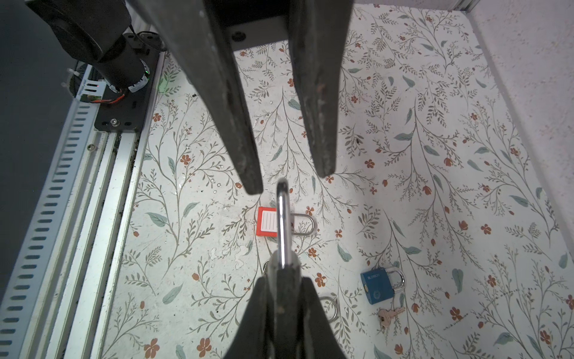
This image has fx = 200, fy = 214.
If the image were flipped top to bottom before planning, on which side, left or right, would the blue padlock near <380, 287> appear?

right

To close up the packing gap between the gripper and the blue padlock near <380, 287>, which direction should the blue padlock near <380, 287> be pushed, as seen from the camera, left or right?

left

